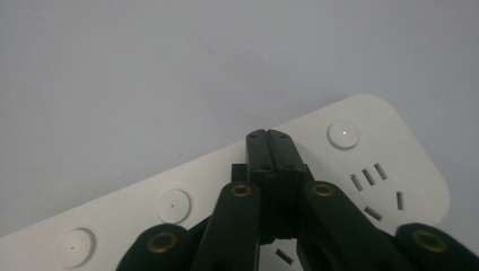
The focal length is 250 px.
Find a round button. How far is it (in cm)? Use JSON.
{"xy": [343, 132], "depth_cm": 11.5}
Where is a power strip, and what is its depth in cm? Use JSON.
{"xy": [363, 154], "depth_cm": 11.2}
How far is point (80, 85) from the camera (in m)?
0.165
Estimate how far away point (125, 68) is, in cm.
16.9
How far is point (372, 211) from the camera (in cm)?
10.3
